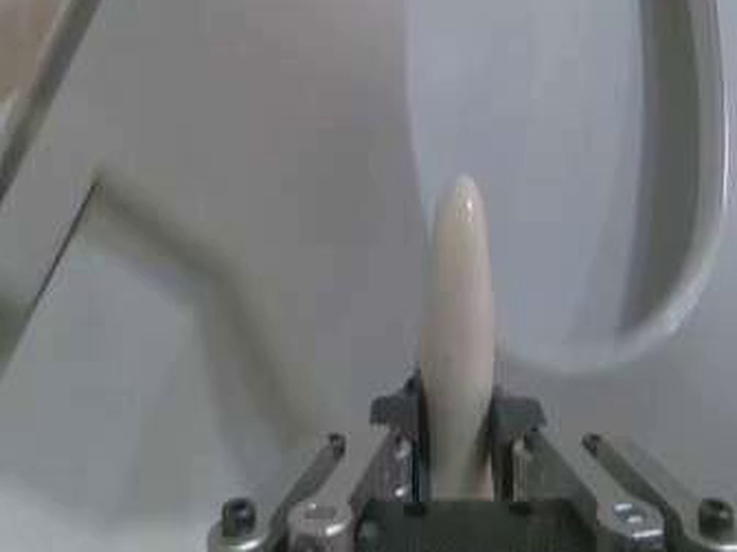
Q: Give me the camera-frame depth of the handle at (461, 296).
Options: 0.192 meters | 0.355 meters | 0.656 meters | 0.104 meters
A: 0.192 meters
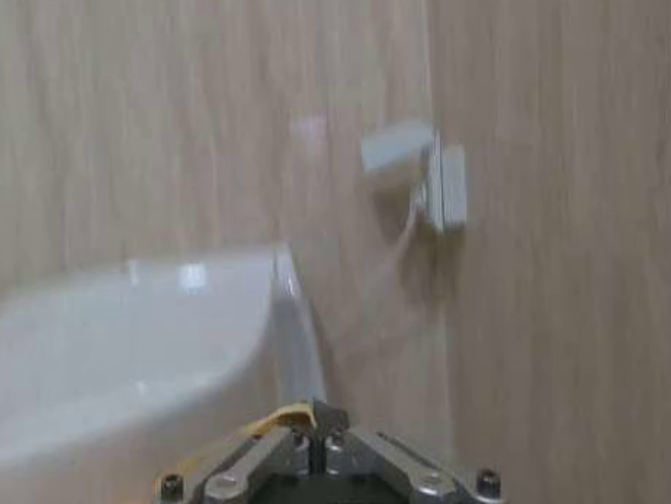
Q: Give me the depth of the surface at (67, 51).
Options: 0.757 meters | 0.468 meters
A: 0.757 meters
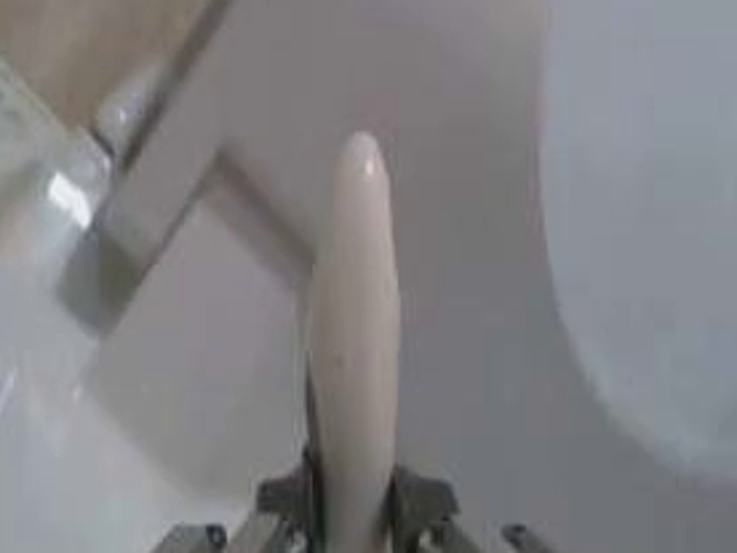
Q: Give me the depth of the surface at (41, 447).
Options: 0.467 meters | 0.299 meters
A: 0.299 meters
